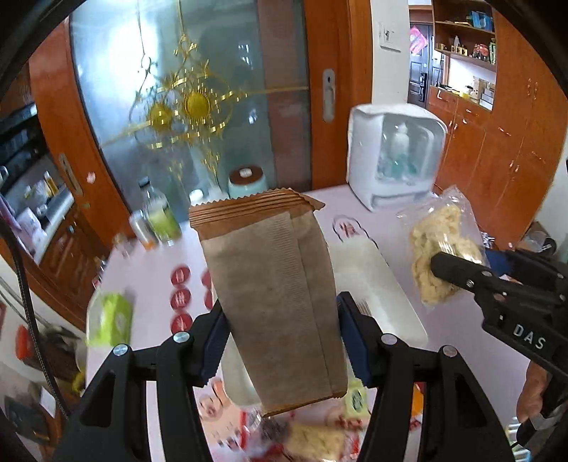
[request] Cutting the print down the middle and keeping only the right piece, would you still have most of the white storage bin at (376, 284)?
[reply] Yes.
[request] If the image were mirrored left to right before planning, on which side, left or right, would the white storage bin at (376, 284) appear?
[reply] Left.
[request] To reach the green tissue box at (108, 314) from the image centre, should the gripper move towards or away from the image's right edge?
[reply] Away from.
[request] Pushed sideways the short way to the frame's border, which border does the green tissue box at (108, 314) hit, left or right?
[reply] Left.
